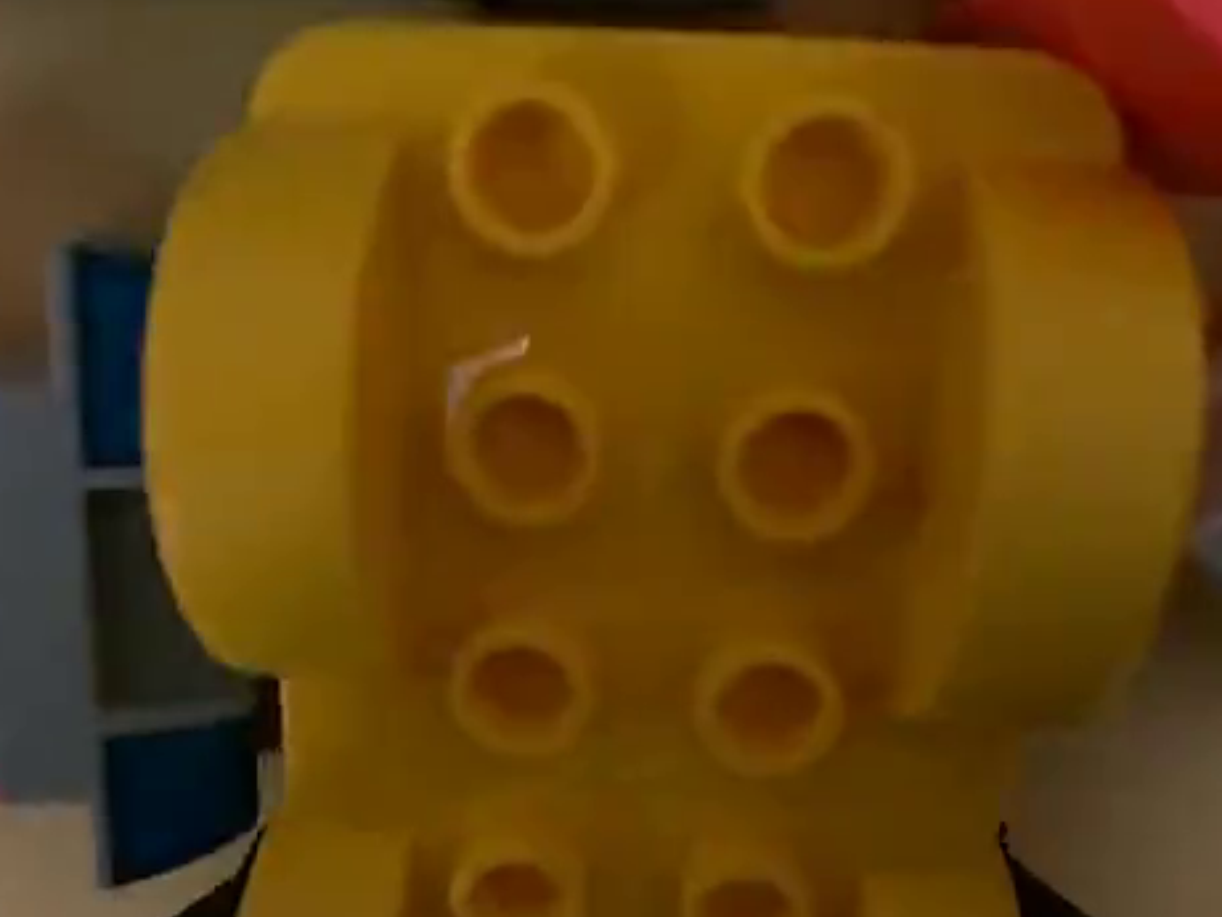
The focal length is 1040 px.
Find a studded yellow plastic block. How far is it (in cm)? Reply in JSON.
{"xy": [650, 549], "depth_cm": 6.7}
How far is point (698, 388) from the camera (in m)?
0.064
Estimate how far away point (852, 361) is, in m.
0.063
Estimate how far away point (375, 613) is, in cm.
6.2
